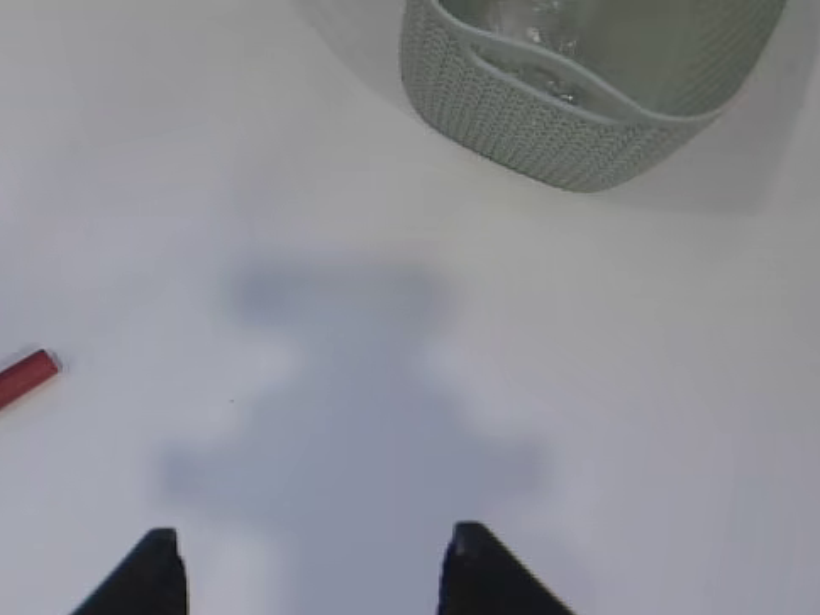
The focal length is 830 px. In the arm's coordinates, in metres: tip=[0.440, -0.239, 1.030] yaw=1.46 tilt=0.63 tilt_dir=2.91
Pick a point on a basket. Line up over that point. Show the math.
Basket: pixel (659, 66)
Where the gripper would land: (253, 543)
Error right in the picture ≈ 0.213 m
Error up in the picture ≈ 0.244 m
Picture right, in the arm's axes = (cos(yaw), sin(yaw)) = (cos(1.46), sin(1.46)) = (0.111, 0.994)
Picture up, in the arm's axes = (-sin(yaw), cos(yaw)) = (-0.994, 0.111)
Move = error right × picture right + error up × picture up = 0.213 × (0.111, 0.994) + 0.244 × (-0.994, 0.111) = (-0.219, 0.239) m
New position = tip + move = (0.440, -0.239) + (-0.219, 0.239) = (0.221, 0.000) m
Distance to move = √((-0.219)² + 0.239²) = 0.324 m
Lined up to begin with (within 0.02 m)? 0.324 ≥ 0.02, so no
